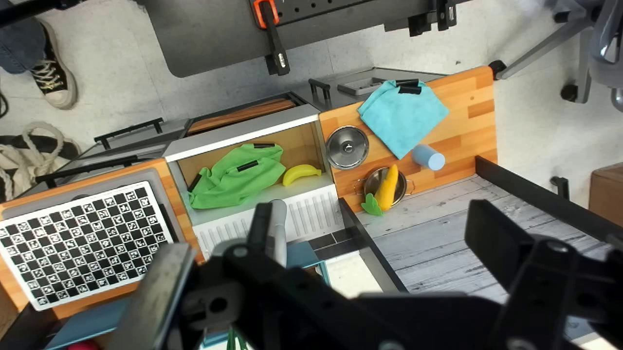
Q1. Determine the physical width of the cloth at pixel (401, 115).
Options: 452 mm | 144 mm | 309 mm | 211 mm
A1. 144 mm

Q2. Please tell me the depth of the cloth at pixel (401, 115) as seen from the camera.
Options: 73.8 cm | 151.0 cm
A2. 73.8 cm

